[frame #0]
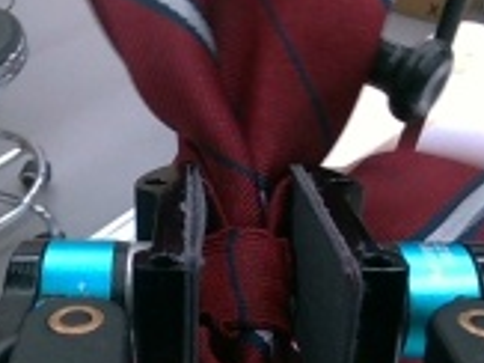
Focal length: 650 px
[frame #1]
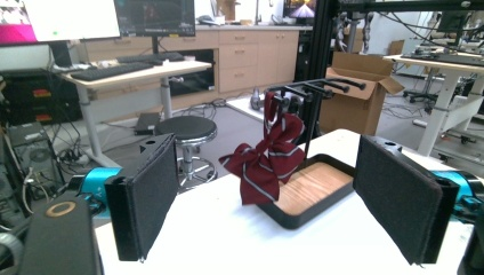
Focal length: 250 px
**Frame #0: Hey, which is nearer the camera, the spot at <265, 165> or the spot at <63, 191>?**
the spot at <265, 165>

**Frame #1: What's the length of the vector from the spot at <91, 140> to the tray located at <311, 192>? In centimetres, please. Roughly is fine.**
158cm

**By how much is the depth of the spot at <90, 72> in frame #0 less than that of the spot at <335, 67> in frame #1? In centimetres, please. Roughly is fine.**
69cm

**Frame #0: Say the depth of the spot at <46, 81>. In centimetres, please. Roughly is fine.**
164cm

